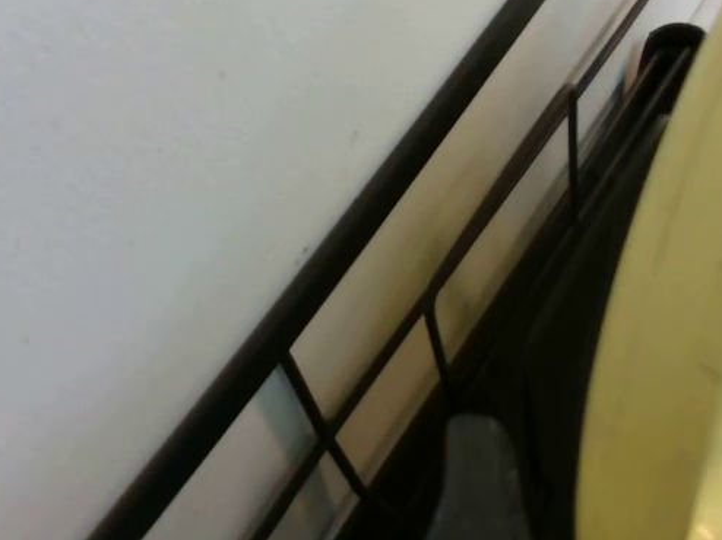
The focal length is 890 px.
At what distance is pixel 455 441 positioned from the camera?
0.10 meters

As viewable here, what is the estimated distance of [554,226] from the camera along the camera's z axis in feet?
1.07

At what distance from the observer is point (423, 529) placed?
28.6cm

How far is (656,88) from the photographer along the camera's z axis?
346 mm

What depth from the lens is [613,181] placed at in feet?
1.08

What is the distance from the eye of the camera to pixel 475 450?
0.332 feet
